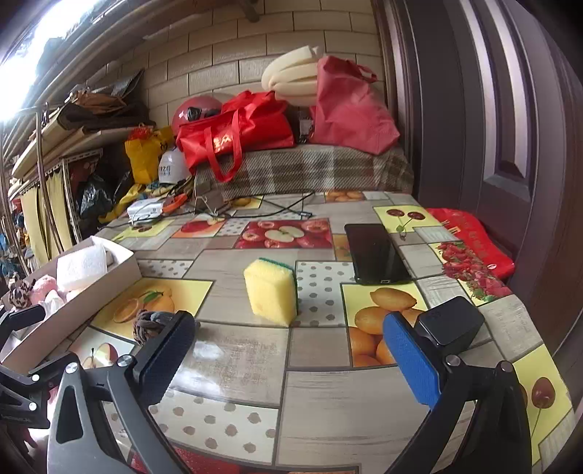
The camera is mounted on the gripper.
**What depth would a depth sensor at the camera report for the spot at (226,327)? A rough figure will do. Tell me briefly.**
Roughly 211 mm.

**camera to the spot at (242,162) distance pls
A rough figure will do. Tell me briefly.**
Maybe 700 mm.

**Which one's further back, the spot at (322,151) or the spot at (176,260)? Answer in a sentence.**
My answer is the spot at (322,151).

